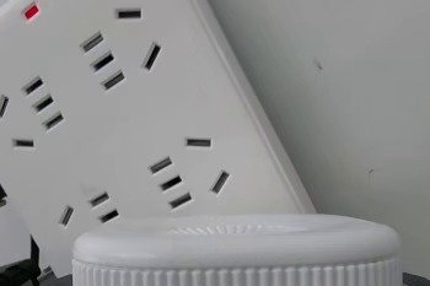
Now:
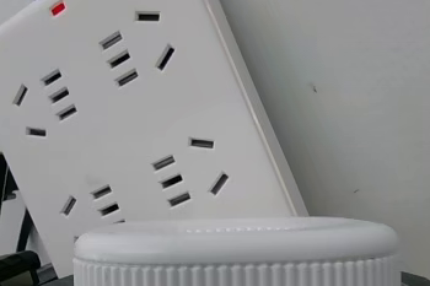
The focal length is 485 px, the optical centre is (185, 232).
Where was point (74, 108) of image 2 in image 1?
[60, 116]
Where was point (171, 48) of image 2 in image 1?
[156, 46]
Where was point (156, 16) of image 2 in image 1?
[137, 13]
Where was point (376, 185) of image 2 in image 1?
[383, 167]
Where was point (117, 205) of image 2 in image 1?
[116, 211]
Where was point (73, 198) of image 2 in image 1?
[70, 207]
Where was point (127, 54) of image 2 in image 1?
[110, 55]
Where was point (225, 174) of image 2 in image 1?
[225, 172]
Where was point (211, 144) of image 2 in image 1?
[209, 142]
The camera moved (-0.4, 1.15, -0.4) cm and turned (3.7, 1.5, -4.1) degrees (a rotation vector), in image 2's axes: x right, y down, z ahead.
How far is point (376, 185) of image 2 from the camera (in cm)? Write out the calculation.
Match in image 1: (383, 167)
Lens distortion: small
With the camera's turn undone = (383, 167) rotated by (-3.7, -1.5, 4.1) degrees = (370, 213)
Shift in y = 213 - 185 = 28 px
Pixels from centre = 213 - 232 = -19 px
Depth = (focal length * move down - pixels from centre * move ahead) / shift = (485 * 1.15 - (-19) * (-0.4)) / 28 = (557.75 - 7.6) / 28 = 550.15 / 28 = 19.6 cm
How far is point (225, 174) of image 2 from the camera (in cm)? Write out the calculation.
Match in image 1: (225, 172)
Lens distortion: small
With the camera's turn undone = (225, 172) rotated by (-3.7, -1.5, 4.1) degrees = (215, 206)
Shift in y = 206 - 174 = 32 px
Pixels from centre = 206 - 232 = -26 px
Depth = (focal length * move down - pixels from centre * move ahead) / shift = (485 * 1.15 - (-26) * (-0.4)) / 32 = (557.75 - 10.4) / 32 = 547.35 / 32 = 17.1 cm
